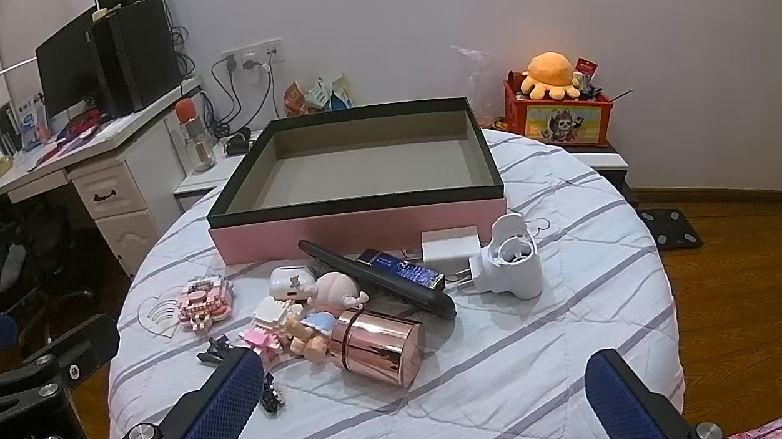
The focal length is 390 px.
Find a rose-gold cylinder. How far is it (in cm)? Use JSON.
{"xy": [383, 347], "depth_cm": 23.3}
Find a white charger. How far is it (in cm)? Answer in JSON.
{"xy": [451, 246], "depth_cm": 32.7}
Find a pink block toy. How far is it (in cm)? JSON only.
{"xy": [203, 300], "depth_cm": 29.6}
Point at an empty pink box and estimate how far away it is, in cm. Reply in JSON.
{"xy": [361, 224], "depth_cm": 34.0}
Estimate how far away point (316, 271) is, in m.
0.34
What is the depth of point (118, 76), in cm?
86.1
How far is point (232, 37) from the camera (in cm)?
113.3
